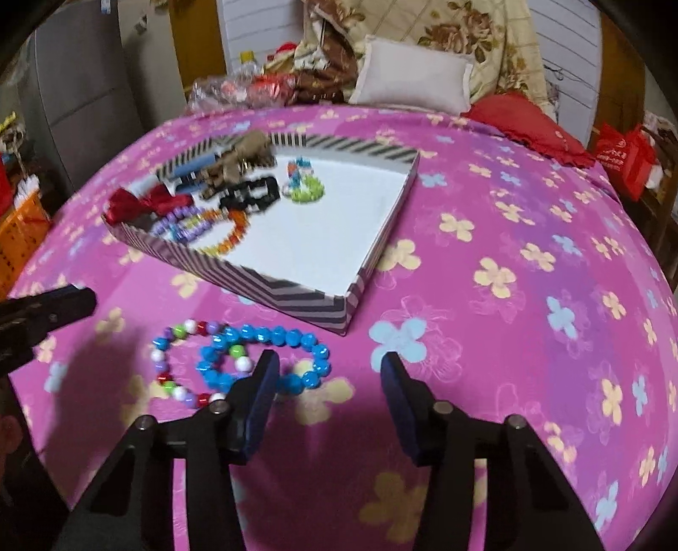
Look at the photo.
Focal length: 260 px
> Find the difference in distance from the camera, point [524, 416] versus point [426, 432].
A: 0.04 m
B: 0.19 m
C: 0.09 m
A
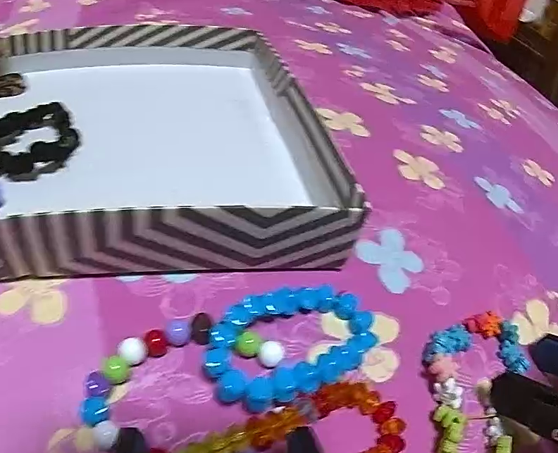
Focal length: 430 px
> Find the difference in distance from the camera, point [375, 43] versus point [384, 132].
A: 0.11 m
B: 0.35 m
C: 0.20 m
C
